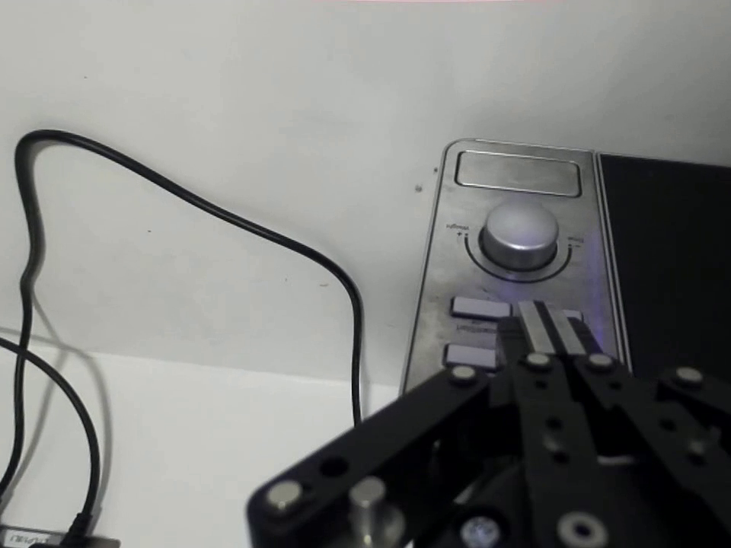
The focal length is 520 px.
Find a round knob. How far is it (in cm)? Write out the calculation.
Location: (521, 230)
Edges: (482, 232), (555, 239)
Size in the image = sqrt((555 - 482)^2 + (239 - 232)^2) = 73 px
Actual size: about 3.0 cm
Distance from the camera = focal length * actual size / size in the image = 520 * 3.0 / 73 = 21.4 cm
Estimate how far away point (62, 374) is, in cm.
51.2
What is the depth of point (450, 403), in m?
0.11
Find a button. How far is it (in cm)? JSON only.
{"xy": [477, 309], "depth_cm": 19.7}
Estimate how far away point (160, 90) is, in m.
0.29
